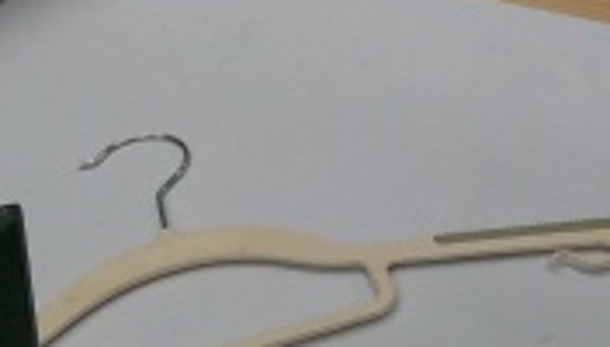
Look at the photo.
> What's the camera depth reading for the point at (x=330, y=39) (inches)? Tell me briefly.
Depth: 17.0 inches.
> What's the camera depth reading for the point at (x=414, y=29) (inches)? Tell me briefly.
Depth: 16.9 inches.
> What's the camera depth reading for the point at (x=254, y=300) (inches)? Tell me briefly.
Depth: 11.2 inches.
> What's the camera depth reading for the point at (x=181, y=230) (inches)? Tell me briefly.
Depth: 12.6 inches.
